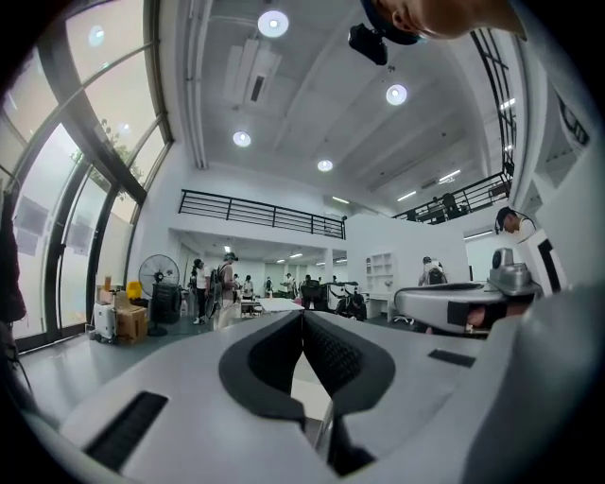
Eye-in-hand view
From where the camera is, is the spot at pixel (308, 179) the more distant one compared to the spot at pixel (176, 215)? yes
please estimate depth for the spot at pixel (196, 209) 12.4 feet
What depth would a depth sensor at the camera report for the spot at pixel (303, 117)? 12.1 feet
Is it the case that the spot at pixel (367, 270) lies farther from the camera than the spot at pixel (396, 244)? yes
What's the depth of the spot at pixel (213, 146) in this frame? 13.9 feet
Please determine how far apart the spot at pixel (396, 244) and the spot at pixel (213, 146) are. 23.2 feet
